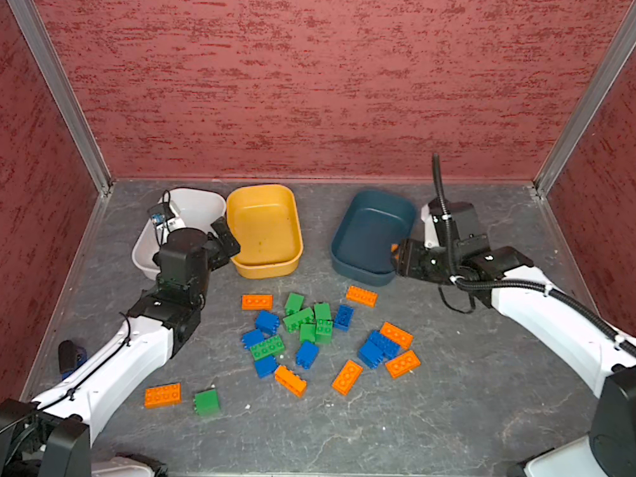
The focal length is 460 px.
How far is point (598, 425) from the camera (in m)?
0.48
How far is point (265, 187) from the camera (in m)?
1.14
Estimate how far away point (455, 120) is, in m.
1.12
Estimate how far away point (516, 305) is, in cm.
58.2
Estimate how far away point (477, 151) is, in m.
1.20
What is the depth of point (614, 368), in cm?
46.0
